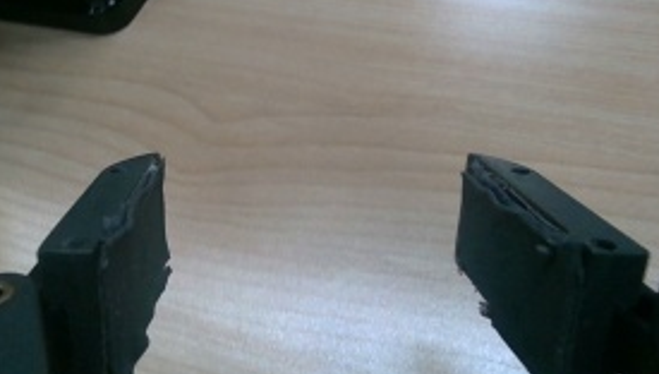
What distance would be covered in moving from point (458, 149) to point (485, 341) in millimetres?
65

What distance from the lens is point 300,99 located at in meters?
0.20

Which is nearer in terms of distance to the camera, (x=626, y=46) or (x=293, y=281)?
(x=293, y=281)

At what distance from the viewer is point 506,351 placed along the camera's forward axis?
0.492 ft

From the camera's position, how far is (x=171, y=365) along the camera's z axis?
0.492 ft

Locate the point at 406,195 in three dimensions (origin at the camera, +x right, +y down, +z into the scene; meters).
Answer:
(0.025, 0.003, 0.176)

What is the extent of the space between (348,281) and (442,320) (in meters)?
0.03

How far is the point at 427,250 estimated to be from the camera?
16.6 centimetres

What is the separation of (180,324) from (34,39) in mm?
165

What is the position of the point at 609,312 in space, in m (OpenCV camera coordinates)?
(0.035, 0.016, 0.071)

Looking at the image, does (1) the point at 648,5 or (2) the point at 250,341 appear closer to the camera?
(2) the point at 250,341

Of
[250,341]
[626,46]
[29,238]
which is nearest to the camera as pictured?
[250,341]

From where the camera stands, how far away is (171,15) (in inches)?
9.12

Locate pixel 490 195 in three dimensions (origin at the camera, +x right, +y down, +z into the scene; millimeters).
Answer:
(26, 1, 88)

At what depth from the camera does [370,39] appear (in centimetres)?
21.5

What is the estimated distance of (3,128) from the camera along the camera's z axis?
20.2 centimetres

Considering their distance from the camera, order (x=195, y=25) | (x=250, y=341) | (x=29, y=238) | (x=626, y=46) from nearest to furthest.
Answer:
1. (x=250, y=341)
2. (x=29, y=238)
3. (x=626, y=46)
4. (x=195, y=25)

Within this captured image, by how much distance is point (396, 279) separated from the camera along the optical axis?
162mm

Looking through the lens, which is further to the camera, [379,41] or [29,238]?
[379,41]

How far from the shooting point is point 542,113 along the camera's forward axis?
19.1 cm

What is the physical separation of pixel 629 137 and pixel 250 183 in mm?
127

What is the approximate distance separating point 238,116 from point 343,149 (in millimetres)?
43

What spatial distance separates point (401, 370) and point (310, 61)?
12.2cm
